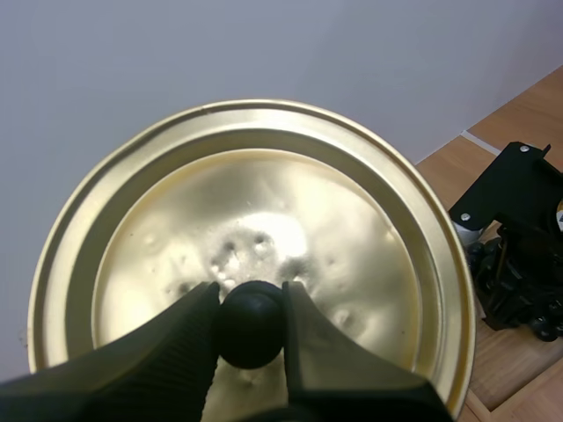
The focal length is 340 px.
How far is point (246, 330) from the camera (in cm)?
11.3
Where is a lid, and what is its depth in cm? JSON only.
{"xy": [233, 192], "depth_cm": 15.1}
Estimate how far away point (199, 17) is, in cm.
26.2
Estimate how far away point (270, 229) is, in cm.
14.9
